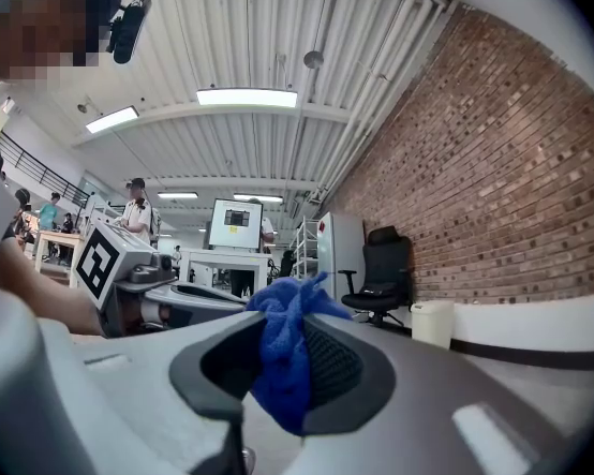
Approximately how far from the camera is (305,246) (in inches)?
136.31

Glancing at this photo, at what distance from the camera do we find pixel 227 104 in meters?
1.608

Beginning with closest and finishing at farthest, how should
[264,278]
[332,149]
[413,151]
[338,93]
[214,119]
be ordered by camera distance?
[264,278], [413,151], [338,93], [214,119], [332,149]

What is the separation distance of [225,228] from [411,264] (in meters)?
1.779

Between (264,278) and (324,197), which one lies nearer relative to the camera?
(264,278)

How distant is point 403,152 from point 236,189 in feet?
11.682

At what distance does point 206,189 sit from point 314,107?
10.374 ft

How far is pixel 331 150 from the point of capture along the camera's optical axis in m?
2.819

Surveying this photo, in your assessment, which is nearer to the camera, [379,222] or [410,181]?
[410,181]

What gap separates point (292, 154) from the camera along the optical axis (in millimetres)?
2813

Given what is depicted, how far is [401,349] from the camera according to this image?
0.055 m

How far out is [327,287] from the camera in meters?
2.114

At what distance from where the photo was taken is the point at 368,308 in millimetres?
1148

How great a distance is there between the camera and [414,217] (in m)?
1.439

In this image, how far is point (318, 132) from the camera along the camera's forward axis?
2.420 m

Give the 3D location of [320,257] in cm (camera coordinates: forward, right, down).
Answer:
(246.3, 35.4, 31.2)

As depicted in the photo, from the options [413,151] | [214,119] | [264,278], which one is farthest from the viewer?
[214,119]

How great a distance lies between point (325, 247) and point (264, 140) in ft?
6.901

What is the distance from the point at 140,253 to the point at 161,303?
0.068m

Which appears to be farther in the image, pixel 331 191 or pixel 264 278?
pixel 331 191

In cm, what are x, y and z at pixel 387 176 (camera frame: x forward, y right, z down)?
(182.6, 114.2, -75.7)

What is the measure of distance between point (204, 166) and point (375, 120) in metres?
3.352

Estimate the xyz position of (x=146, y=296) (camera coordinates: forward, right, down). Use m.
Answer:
(0.111, -0.139, 0.056)
